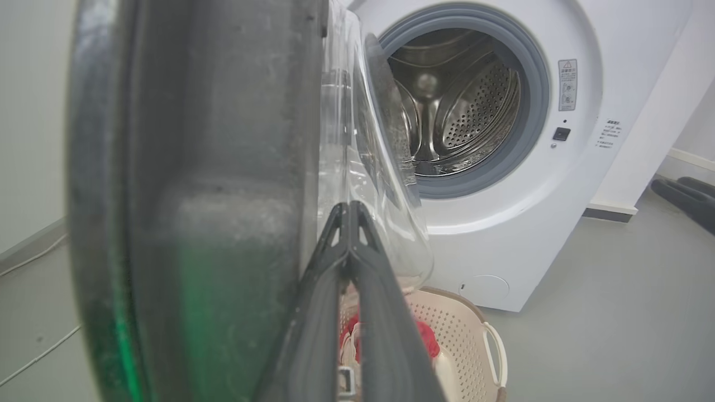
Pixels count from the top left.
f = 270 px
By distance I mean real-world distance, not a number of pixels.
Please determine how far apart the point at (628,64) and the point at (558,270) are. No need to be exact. roughly 70 cm
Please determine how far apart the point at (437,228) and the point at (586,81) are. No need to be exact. roughly 37 cm
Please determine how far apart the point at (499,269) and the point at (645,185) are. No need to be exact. roughly 97 cm
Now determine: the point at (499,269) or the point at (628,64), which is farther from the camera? the point at (499,269)
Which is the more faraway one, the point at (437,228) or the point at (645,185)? the point at (645,185)
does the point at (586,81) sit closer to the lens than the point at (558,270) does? yes
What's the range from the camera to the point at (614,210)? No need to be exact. roughly 112 cm
